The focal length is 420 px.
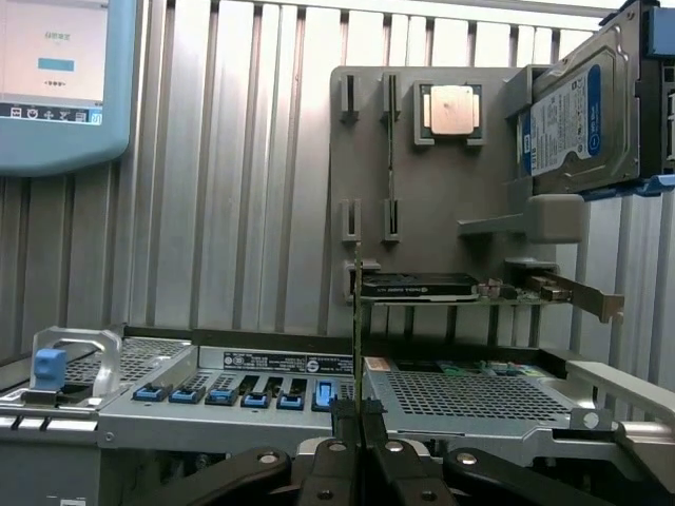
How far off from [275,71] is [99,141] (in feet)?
0.54

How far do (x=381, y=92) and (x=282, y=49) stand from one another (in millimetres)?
101

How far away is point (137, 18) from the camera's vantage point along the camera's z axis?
36.2 centimetres

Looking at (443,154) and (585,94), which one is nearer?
(585,94)

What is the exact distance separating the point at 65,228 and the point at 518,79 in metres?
0.42

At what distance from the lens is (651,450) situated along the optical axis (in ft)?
0.73

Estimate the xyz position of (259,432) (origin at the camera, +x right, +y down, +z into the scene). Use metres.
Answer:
(-0.040, 0.090, 0.214)

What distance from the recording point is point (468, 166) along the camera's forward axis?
0.38 meters

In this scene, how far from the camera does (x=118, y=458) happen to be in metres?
0.24

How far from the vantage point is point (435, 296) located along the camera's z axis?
0.30 metres

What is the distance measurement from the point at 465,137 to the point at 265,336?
0.819 ft

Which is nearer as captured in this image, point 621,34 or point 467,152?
point 621,34

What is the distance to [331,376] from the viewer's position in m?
0.36

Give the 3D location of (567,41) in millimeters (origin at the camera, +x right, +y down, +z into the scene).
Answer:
(217, -203, 386)

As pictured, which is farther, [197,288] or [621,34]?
[197,288]

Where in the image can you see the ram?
[359, 338]

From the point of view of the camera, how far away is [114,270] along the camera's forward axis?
0.38 meters

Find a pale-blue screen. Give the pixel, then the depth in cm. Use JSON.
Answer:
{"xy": [52, 85], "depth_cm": 34.4}

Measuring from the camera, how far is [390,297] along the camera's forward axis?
0.31m
